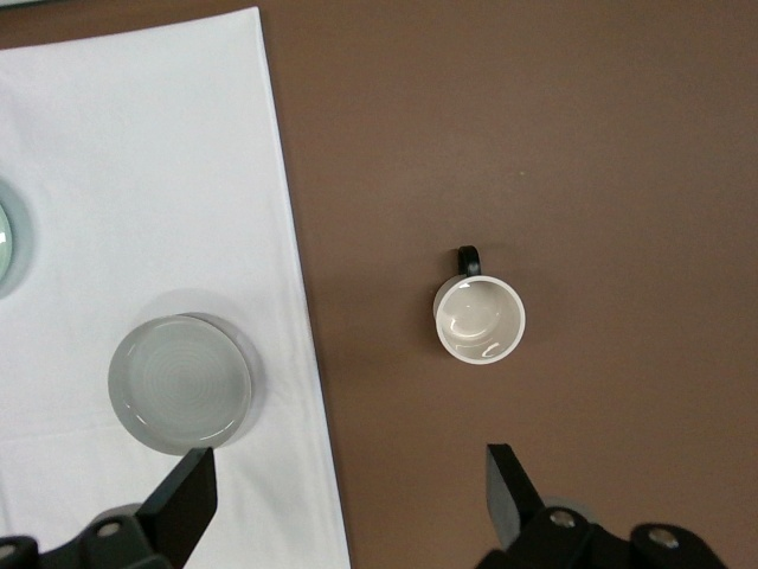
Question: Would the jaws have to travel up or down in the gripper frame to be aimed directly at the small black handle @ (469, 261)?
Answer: up

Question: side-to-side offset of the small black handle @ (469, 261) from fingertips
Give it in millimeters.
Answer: right: 112 millimeters

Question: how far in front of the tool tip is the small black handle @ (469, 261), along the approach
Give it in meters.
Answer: approximately 0.356 meters

